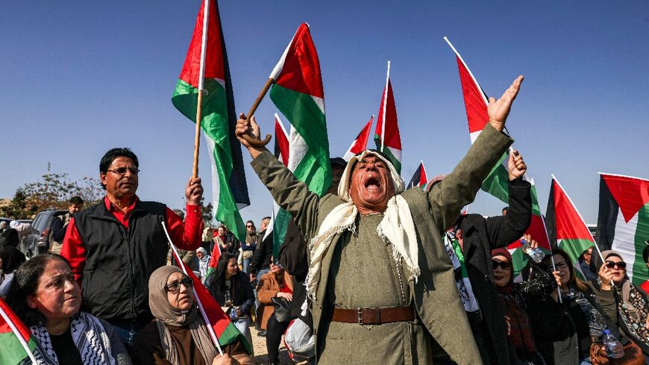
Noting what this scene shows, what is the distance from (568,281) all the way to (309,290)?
10.2ft

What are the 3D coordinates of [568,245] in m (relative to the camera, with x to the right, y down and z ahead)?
(3.15, 0.81, 7.08)

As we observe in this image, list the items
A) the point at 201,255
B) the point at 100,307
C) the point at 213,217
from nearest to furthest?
1. the point at 100,307
2. the point at 213,217
3. the point at 201,255

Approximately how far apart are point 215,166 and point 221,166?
60 mm

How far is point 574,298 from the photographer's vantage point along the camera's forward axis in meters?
4.74

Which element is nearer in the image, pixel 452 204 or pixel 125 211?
pixel 452 204

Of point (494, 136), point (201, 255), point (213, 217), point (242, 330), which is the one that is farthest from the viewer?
point (201, 255)

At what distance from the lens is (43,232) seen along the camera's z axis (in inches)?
423

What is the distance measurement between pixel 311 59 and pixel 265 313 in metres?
4.57

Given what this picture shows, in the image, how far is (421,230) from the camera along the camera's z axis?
9.22 feet

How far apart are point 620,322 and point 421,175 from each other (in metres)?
4.70

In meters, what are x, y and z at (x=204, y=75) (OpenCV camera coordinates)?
(-0.89, -0.79, 4.05)

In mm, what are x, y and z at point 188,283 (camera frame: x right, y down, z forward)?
(-869, 643, 3500)

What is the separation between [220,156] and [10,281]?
1.63 meters

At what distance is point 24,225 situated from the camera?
10906mm

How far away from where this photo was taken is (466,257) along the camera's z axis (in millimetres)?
3992

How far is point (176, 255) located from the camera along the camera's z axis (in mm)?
3564

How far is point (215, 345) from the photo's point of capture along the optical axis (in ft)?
11.7

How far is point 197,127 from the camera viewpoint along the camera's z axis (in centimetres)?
372

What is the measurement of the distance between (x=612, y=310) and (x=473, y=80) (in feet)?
8.46

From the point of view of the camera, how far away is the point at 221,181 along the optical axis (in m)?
4.06

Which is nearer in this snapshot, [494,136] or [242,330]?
[494,136]

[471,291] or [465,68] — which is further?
[465,68]
